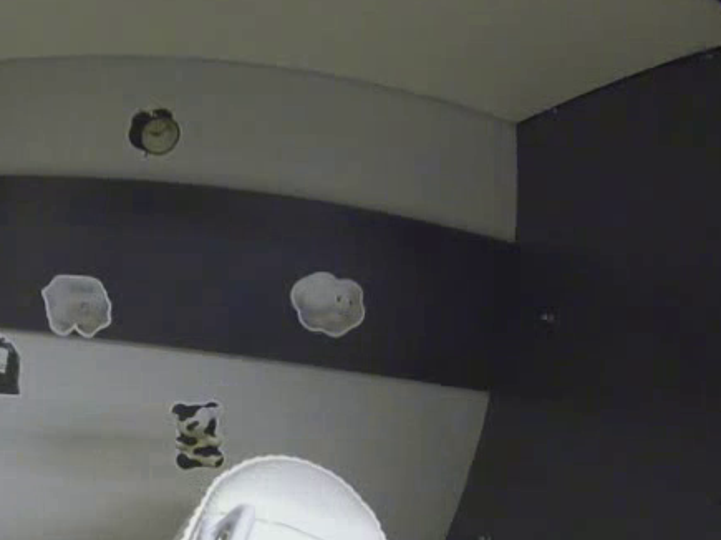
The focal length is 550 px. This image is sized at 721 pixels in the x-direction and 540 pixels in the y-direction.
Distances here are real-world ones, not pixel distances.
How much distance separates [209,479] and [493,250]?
0.927ft

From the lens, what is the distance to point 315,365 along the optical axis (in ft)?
1.16

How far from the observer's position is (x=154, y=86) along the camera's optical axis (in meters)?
0.34

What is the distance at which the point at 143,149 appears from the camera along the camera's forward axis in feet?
1.10

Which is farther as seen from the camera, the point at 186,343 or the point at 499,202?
the point at 499,202

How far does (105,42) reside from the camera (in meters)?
0.32

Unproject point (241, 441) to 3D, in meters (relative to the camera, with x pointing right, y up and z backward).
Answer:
(-0.079, -0.132, -0.336)

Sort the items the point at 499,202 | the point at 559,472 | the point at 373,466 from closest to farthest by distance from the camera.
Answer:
the point at 559,472, the point at 373,466, the point at 499,202

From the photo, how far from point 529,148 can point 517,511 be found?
28.7cm

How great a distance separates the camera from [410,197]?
0.38 metres

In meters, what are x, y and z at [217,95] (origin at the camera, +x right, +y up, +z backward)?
(-0.087, 0.146, -0.356)

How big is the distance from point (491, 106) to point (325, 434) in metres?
0.31

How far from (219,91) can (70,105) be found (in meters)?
0.11

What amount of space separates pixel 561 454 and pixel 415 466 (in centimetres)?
12.5

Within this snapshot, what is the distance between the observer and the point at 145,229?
0.33 m

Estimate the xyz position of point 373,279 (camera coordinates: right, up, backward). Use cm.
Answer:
(0.9, -0.7, -37.0)

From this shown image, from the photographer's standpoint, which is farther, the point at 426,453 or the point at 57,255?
the point at 426,453

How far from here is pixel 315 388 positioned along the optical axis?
35.3cm

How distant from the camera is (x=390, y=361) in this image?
0.37 m

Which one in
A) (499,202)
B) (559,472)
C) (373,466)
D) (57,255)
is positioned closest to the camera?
(559,472)

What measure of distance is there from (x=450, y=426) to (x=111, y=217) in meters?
0.29

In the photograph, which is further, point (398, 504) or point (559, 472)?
point (398, 504)

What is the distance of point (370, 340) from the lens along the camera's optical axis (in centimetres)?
36.5
